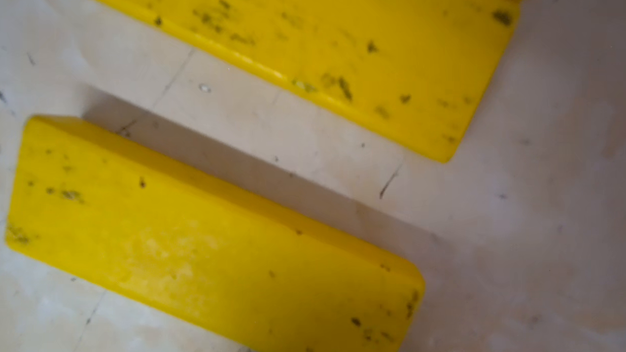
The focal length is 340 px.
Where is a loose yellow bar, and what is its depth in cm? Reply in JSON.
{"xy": [212, 256], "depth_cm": 7.8}
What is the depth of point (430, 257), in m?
0.090
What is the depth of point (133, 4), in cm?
6.6
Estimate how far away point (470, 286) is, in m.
0.091
